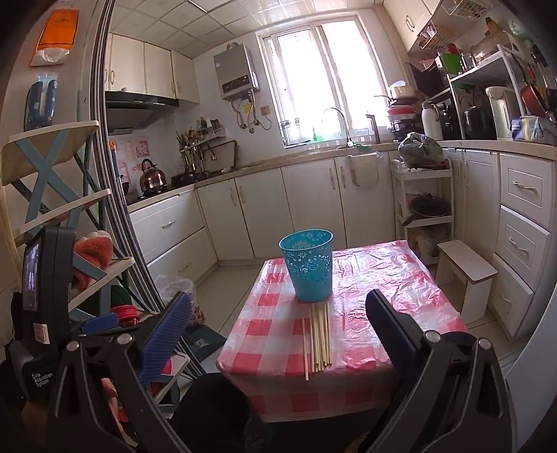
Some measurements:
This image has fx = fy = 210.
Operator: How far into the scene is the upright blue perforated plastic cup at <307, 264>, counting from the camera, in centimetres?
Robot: Looking through the camera, the upright blue perforated plastic cup at <307, 264> is about 48.3 centimetres away.
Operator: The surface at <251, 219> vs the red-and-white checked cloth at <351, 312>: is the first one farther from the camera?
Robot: yes
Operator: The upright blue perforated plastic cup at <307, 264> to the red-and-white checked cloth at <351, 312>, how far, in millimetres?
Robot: The Euclidean distance from the upright blue perforated plastic cup at <307, 264> to the red-and-white checked cloth at <351, 312> measures 155 millimetres.
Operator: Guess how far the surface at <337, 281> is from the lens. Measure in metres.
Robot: From the lens, the surface at <337, 281> is about 0.587 metres away.
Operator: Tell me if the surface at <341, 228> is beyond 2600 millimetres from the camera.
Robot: no
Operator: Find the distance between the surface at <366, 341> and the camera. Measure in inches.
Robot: The surface at <366, 341> appears at a camera distance of 14.0 inches.
